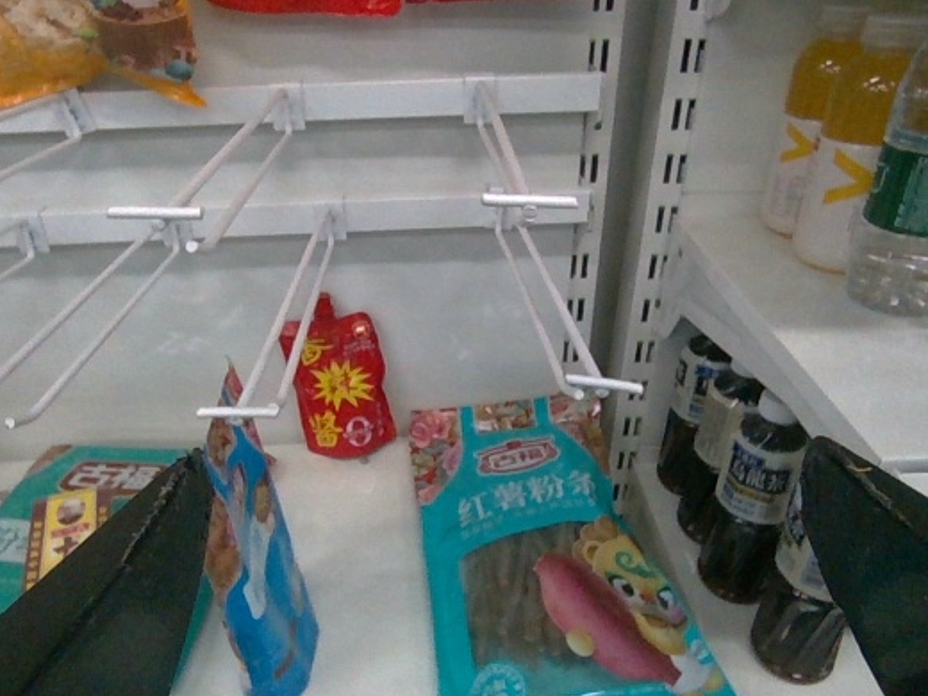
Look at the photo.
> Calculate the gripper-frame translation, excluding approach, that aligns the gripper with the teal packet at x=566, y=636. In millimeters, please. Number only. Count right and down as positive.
[+84, +368]
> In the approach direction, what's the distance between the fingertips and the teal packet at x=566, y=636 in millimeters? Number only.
240
